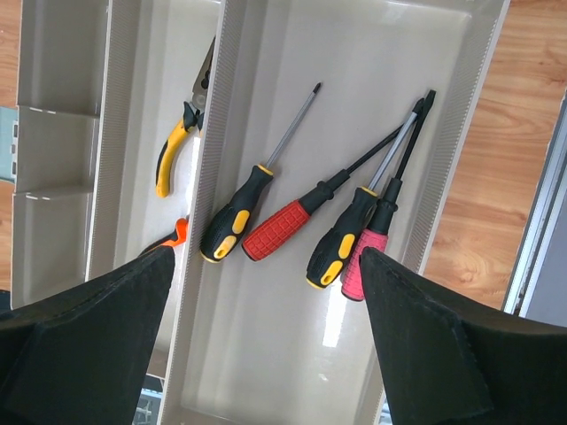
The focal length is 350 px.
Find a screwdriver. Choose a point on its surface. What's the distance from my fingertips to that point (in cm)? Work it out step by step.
Where the fingertips would meet: at (265, 255), depth: about 14.9 cm
Screwdriver: at (225, 230), depth: about 26.0 cm
Forward = object depth - fingertip depth = 26.0 - 14.9 = 11.1 cm
Right of the fingertips: about -3.5 cm
Down from the fingertips: about -0.4 cm
Straight-line distance = sqrt(forward^2 + right^2 + down^2) = sqrt(11.1^2 + (-3.5)^2 + (-0.4)^2) = 11.6 cm
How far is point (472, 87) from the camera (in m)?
0.209
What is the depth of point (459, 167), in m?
0.432
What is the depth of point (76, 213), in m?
0.487
